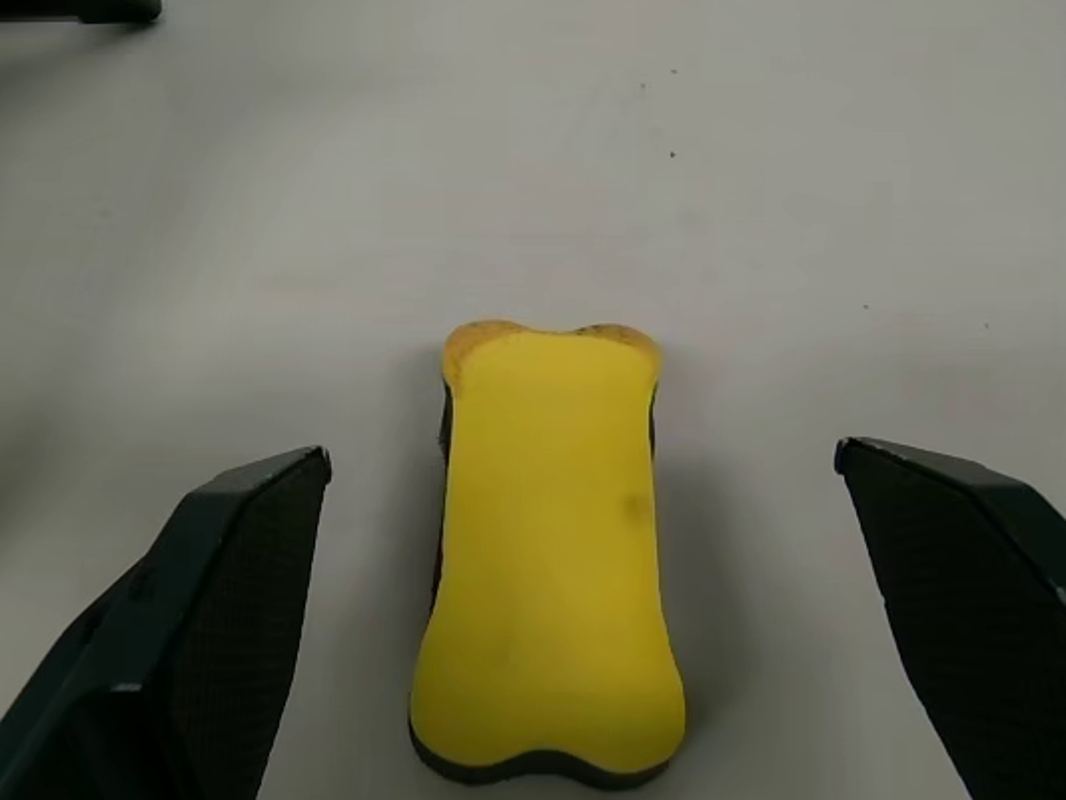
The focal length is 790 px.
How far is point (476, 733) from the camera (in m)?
0.10
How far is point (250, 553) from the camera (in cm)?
7.6
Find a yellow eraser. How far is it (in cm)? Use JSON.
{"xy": [545, 669], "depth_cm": 10.3}
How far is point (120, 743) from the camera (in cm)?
6.0
